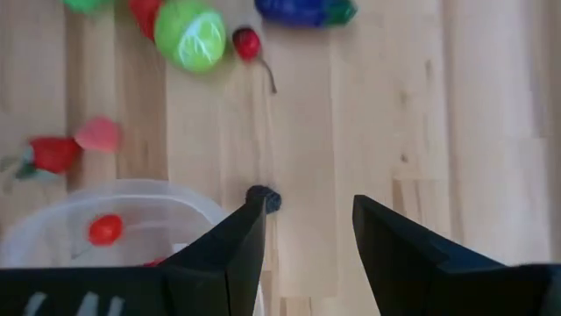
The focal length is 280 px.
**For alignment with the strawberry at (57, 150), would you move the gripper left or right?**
left

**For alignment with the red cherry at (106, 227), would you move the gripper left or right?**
left

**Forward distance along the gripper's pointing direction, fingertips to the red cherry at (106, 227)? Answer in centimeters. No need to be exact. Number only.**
9

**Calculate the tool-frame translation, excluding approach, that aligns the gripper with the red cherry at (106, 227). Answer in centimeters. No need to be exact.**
left 15; down 7

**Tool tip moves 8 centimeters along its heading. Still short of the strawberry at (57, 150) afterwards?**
Yes

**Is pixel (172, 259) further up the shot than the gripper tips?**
No

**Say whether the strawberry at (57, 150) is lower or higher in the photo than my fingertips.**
Higher

